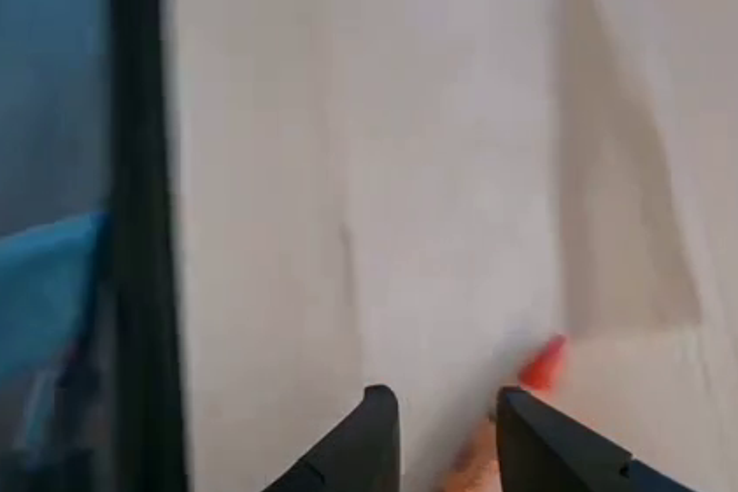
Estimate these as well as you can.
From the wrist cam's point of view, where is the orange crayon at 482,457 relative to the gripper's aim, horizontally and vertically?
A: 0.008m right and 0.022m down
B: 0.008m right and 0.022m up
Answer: A
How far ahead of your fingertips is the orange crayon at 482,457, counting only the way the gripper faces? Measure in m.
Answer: 0.015m.
